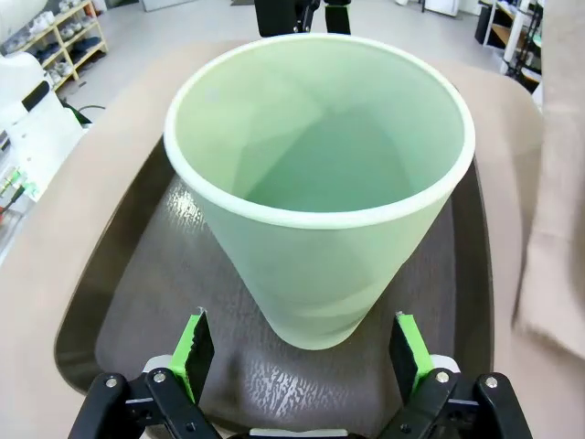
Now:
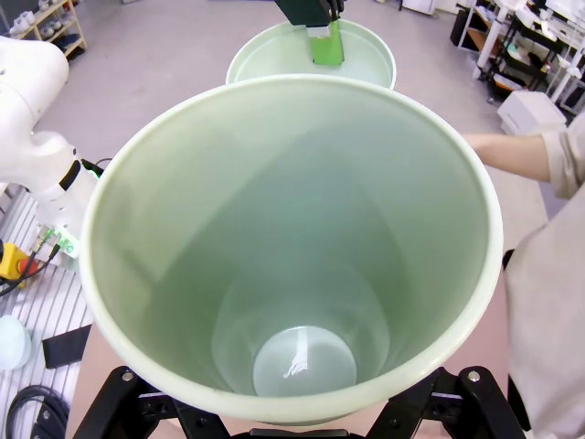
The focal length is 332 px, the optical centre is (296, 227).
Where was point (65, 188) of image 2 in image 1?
[28, 109]
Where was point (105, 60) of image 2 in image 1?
[125, 61]
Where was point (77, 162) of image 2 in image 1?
[45, 83]
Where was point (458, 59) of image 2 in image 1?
[484, 56]
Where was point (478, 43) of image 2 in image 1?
[503, 38]
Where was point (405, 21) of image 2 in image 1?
[428, 22]
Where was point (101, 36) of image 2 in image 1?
[123, 40]
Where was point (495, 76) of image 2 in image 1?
[523, 70]
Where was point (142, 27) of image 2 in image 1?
[163, 31]
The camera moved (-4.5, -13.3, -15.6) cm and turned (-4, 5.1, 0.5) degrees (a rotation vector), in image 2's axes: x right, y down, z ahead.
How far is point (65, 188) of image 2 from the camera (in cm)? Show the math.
Match in image 1: (28, 109)
Lens distortion: too large to triangulate
Depth by eye ≈ 46.5 cm
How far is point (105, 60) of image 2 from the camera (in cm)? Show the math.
Match in image 1: (125, 61)
Lens distortion: too large to triangulate
Depth by eye ≈ 217.8 cm
